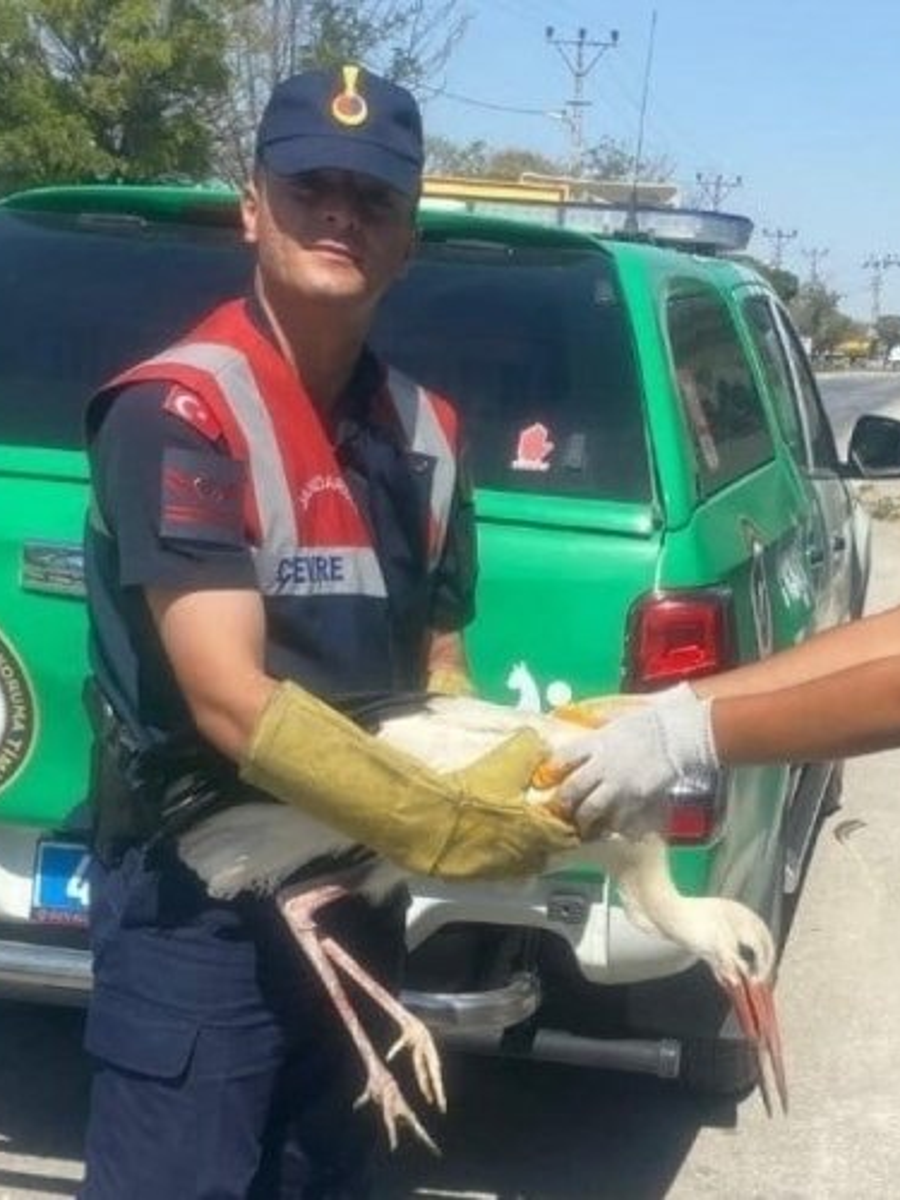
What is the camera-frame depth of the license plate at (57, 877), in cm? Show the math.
Edge pixels: (60, 840), (60, 924)
Real size parallel to the image plane: about 15.6 cm
Size in pixels = 924 - 840 = 84 px
Focal length: about 2050 px
Distance = focal length * real size / size in pixels = 2050 * 15.6 / 84 = 380.7 cm
